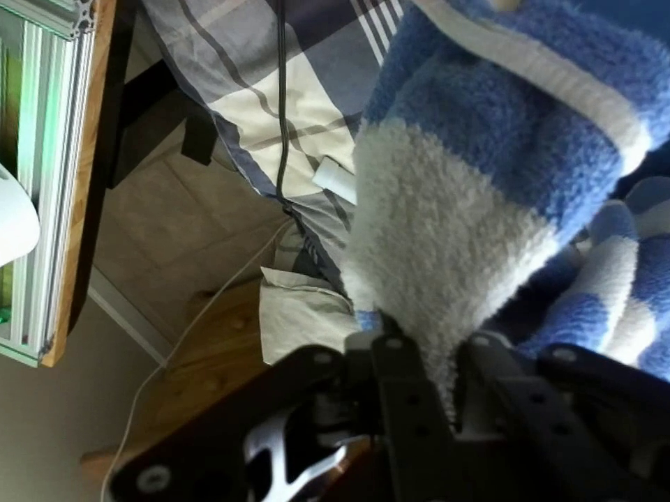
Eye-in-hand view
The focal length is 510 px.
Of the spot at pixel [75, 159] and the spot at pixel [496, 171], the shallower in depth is the spot at pixel [496, 171].
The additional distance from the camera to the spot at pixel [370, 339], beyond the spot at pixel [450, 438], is 0.048 m.
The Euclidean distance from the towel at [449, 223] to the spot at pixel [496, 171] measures 0.017 m.
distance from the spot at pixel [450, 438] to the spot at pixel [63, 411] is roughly 1.480 m
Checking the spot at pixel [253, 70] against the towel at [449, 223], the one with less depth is the towel at [449, 223].
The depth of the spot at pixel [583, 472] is 0.077 m.
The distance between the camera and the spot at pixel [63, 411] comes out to 1.315 m.
